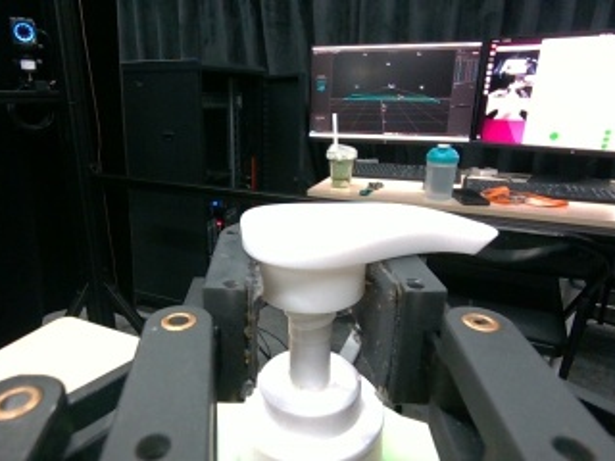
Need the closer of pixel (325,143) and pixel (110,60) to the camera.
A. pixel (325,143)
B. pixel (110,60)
B
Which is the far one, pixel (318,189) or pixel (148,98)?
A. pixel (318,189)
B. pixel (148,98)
B
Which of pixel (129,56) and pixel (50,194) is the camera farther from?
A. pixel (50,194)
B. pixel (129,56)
B
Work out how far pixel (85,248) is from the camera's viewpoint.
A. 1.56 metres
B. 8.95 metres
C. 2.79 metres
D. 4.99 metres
A
